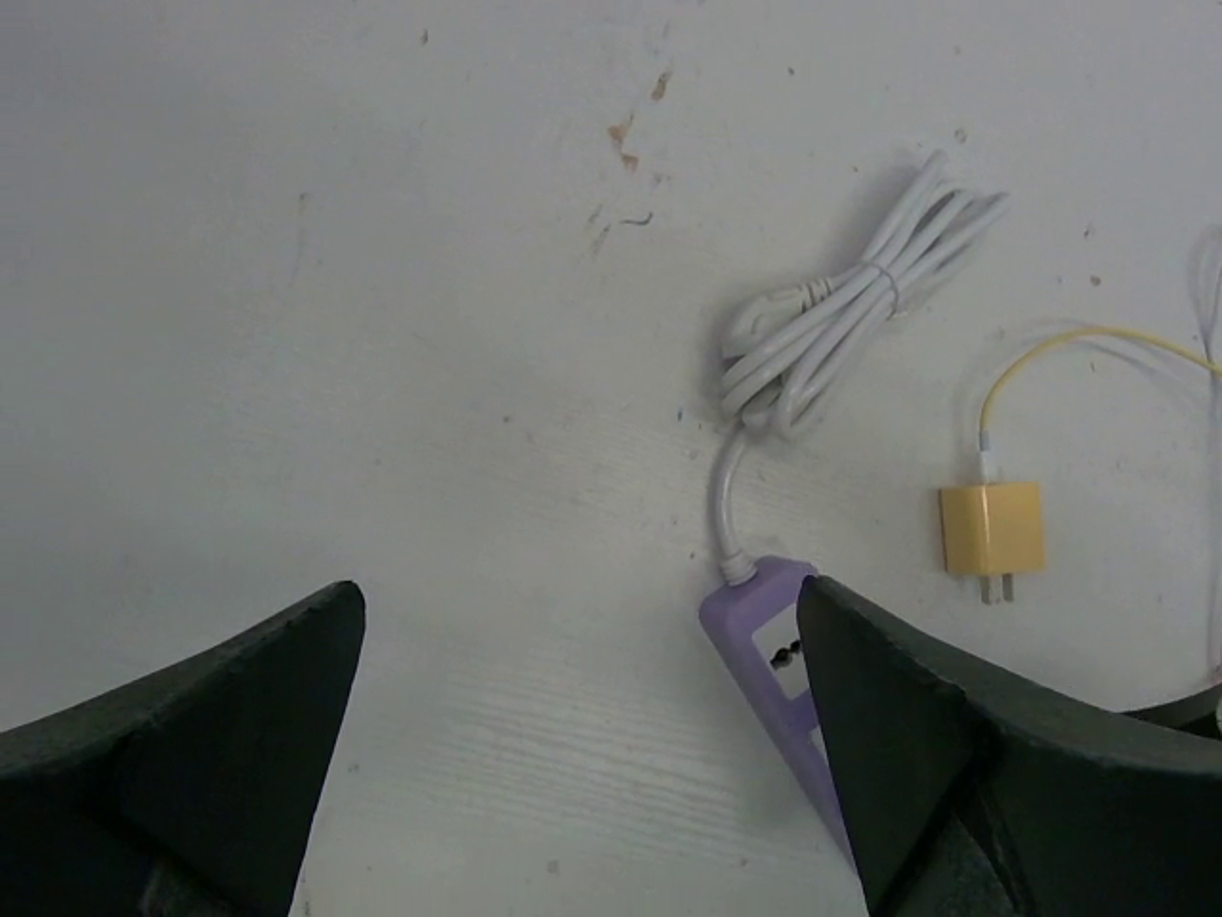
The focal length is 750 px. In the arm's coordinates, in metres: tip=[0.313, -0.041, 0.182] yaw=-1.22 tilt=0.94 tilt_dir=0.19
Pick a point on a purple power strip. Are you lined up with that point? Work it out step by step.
Purple power strip: at (749, 619)
Spot straight below the gripper: (512, 552)
Error right in the picture ≈ 0.094 m
Error up in the picture ≈ -0.027 m
Picture right, in the arm's axes = (cos(yaw), sin(yaw)) = (cos(-1.22), sin(-1.22)) = (0.344, -0.939)
Picture up, in the arm's axes = (-sin(yaw), cos(yaw)) = (0.939, 0.344)
Move = error right · picture right + error up · picture up = 0.094 · (0.344, -0.939) + (-0.027) · (0.939, 0.344) = (0.007, -0.098) m
Target = tip + move = (0.313, -0.041) + (0.007, -0.098) = (0.320, -0.139) m
Distance to move = √(0.007² + (-0.098)²) = 0.098 m
Lined up (within 0.02 m)? 0.098 ≥ 0.02, so no
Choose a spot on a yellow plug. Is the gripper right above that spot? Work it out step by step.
Yellow plug: at (990, 520)
Spot straight below the gripper: (512, 552)
Error right in the picture ≈ 0.215 m
Error up in the picture ≈ 0.014 m
Picture right, in the arm's axes = (cos(yaw), sin(yaw)) = (cos(-1.22), sin(-1.22)) = (0.344, -0.939)
Picture up, in the arm's axes = (-sin(yaw), cos(yaw)) = (0.939, 0.344)
Move = error right · picture right + error up · picture up = 0.215 · (0.344, -0.939) + 0.014 · (0.939, 0.344) = (0.087, -0.197) m
Target = tip + move = (0.313, -0.041) + (0.087, -0.197) = (0.400, -0.238) m
Distance to move = √(0.087² + (-0.197)²) = 0.215 m
Lined up (within 0.02 m)? 0.215 ≥ 0.02, so no
